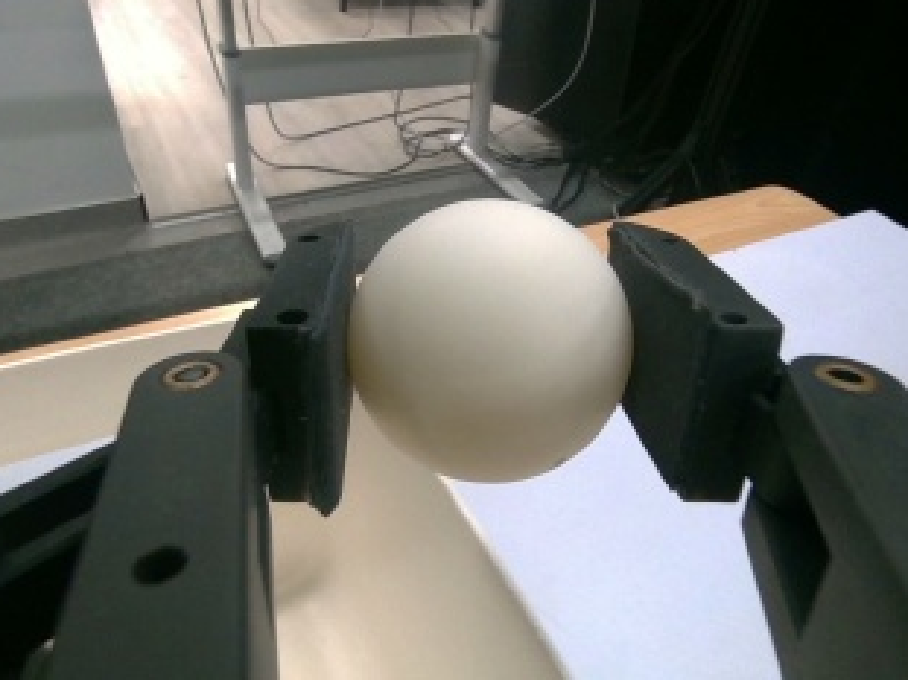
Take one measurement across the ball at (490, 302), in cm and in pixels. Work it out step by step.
True size ≈ 4.5 cm
Opposite edges: (490, 202), (490, 480)
Size in the image = 480 - 202 = 278 px
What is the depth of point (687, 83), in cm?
162.9
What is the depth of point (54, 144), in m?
1.537
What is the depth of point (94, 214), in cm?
164.7
